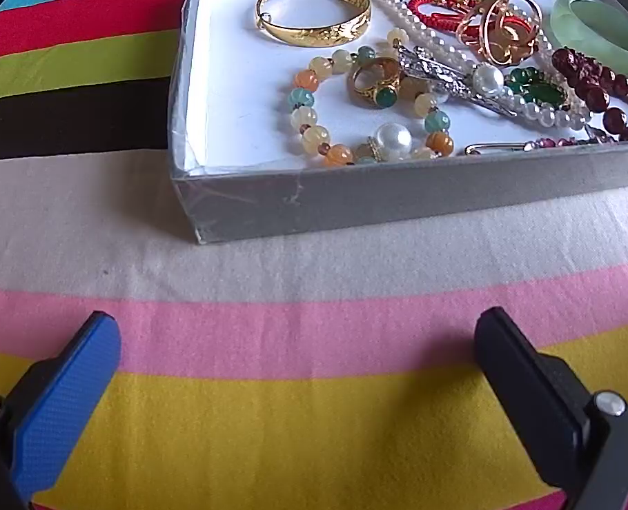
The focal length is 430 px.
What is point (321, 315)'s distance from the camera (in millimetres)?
120

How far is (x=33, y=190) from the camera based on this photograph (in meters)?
0.138

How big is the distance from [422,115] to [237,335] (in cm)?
10.4

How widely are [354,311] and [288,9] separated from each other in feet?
0.525

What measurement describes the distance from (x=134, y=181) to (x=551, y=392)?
0.142 m

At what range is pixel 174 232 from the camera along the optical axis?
5.18 inches

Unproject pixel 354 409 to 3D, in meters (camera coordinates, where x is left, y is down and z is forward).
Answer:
(-0.011, 0.041, 0.107)

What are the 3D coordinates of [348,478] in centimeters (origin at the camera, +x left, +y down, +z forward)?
(-0.9, 5.8, 9.8)

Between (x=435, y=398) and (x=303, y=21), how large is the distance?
0.580 feet

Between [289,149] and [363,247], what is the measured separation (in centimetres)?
4.4

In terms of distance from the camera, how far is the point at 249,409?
0.107 meters

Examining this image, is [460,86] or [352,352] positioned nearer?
[352,352]

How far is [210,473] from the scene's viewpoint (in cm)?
9.8

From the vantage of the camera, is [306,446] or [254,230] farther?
[254,230]

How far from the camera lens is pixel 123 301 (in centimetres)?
12.0

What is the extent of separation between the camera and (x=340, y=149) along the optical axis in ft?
0.458

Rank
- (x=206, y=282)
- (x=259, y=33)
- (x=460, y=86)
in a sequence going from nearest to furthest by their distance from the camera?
(x=206, y=282), (x=460, y=86), (x=259, y=33)

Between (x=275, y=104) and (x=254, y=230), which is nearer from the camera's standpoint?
(x=254, y=230)

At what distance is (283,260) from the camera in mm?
128

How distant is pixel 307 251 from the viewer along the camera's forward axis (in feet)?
0.422

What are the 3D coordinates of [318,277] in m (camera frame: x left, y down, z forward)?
(-0.001, 0.007, 0.125)

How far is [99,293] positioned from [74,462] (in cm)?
5.3

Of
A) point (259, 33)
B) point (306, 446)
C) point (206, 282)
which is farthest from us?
point (259, 33)
